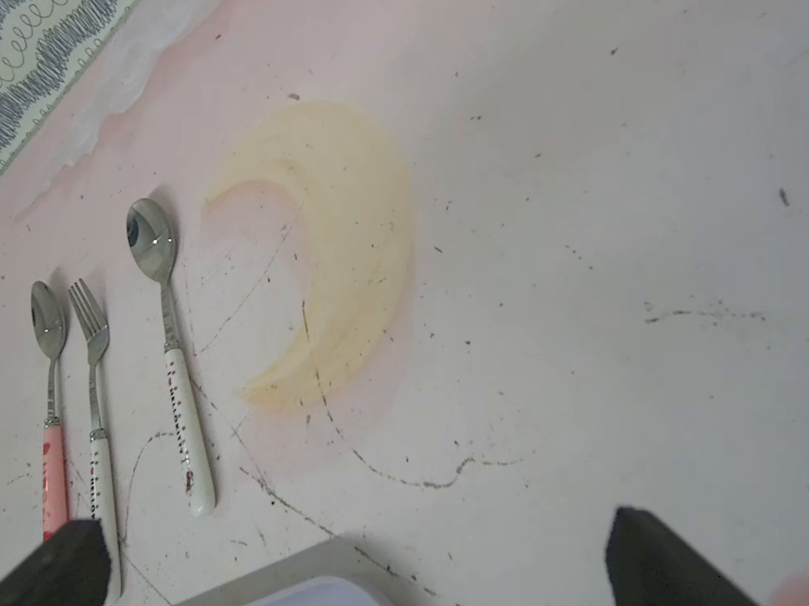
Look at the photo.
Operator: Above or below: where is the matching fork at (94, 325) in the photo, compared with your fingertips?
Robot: Above
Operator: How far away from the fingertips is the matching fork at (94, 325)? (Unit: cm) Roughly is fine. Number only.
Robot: 33
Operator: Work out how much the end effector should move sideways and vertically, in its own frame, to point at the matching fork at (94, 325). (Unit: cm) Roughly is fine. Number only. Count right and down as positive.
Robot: [-18, 13]
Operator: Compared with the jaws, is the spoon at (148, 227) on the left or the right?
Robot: left
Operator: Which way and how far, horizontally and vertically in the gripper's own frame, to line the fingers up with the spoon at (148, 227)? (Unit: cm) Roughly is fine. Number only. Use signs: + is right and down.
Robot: [-13, 6]
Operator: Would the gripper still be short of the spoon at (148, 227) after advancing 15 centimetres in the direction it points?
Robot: Yes
